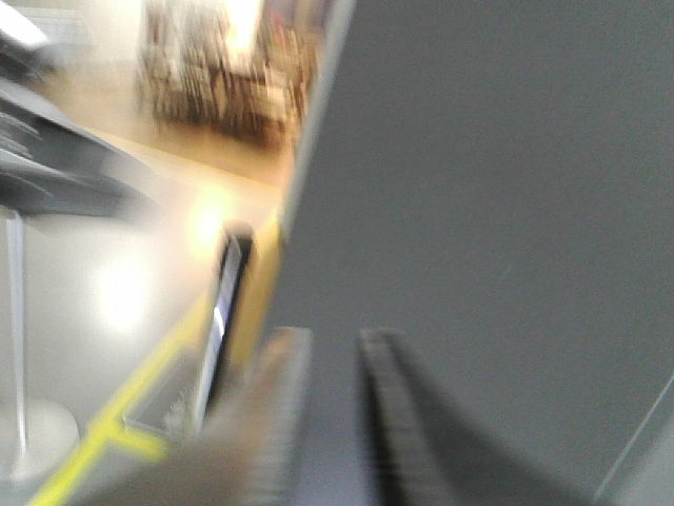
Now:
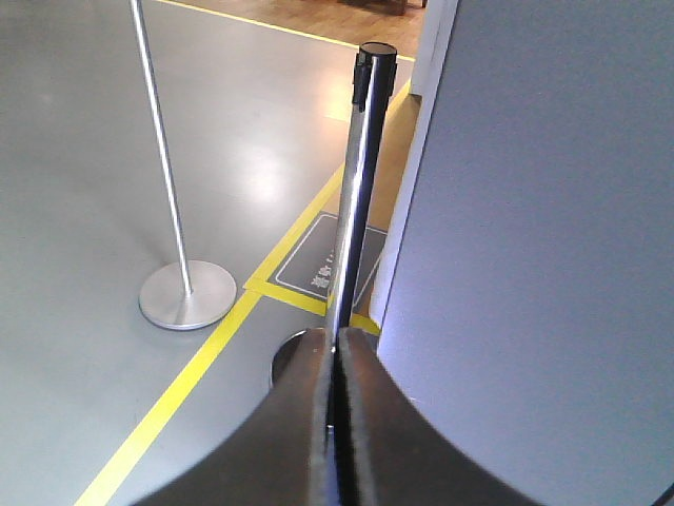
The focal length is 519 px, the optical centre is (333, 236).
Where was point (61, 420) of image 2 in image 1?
out of view
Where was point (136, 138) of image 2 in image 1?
out of view
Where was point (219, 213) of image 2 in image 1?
[67, 343]
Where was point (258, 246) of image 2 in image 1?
[107, 380]
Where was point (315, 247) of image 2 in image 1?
[169, 380]
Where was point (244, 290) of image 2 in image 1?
[86, 431]
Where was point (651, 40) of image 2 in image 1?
[409, 298]
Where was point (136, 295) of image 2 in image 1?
out of view
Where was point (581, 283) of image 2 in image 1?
hidden
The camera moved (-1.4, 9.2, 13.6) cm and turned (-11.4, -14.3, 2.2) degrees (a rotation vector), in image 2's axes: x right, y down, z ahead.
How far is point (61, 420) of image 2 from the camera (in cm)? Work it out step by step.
Same point in image 1: out of view, so can't triangulate
Depth by eye ≈ 122.1 cm
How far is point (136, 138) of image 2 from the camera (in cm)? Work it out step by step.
Same point in image 1: out of view, so can't triangulate
Depth by eye ≈ 224.4 cm
